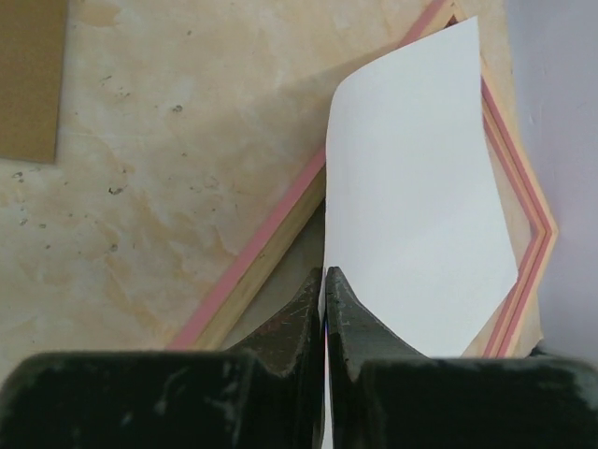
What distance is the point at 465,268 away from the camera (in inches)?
15.48

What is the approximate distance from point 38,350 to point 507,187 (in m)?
0.45

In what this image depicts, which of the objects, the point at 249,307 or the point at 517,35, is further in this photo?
the point at 517,35

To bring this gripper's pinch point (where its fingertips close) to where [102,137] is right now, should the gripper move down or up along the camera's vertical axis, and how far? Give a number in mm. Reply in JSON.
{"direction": "up", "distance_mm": 66}

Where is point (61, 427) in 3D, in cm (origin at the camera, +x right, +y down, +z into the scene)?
(-1.8, 1.5, 3.2)

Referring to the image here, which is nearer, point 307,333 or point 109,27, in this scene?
point 307,333

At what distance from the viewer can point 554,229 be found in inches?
19.07

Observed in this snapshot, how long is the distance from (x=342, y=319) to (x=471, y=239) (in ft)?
1.11

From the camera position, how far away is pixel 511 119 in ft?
1.49

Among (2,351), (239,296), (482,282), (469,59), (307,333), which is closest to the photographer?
(307,333)

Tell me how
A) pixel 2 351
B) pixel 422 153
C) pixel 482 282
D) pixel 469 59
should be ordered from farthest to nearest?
1. pixel 482 282
2. pixel 469 59
3. pixel 422 153
4. pixel 2 351

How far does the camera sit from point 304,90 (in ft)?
0.93

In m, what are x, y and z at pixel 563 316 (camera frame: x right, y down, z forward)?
(0.369, 0.128, 0.525)

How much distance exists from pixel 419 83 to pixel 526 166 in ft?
0.65

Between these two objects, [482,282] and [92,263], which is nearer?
[92,263]

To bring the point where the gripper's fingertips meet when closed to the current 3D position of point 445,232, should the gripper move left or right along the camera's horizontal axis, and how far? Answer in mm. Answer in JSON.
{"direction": "right", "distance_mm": 127}

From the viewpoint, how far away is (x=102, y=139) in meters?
0.21

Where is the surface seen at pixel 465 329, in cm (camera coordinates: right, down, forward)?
(17.2, 10.9, 40.1)

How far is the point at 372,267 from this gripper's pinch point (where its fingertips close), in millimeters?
168

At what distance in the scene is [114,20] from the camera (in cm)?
21.4

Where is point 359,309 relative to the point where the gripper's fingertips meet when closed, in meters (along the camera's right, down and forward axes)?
(0.006, 0.001, -0.042)

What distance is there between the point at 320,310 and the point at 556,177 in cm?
49.2

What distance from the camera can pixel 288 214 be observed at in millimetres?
260

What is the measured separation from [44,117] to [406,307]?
0.28 meters

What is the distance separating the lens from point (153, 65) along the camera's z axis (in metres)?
0.23

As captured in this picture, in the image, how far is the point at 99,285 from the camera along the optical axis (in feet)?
0.70

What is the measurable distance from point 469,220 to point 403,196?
4.20 inches
